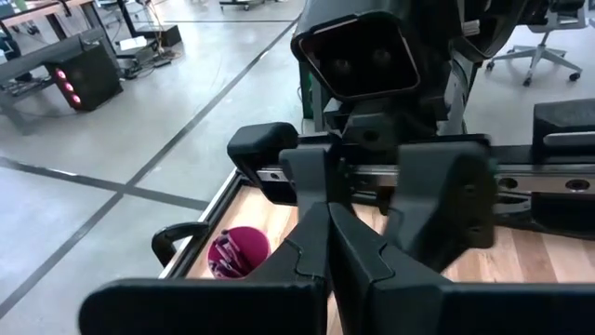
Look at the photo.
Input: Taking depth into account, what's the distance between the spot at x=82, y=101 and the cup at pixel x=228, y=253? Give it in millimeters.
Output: Straight line: 3221 millimeters.
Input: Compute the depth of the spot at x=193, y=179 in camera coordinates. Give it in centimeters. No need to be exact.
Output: Its depth is about 199 centimeters.
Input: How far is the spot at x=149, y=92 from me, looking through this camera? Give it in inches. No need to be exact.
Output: It's about 123 inches away.
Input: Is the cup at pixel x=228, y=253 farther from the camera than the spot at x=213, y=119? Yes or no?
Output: No
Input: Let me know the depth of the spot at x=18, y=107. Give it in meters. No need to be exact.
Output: The spot at x=18, y=107 sits about 2.89 meters away.
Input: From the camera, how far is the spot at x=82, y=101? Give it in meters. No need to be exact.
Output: It's roughly 2.83 meters from the lens.
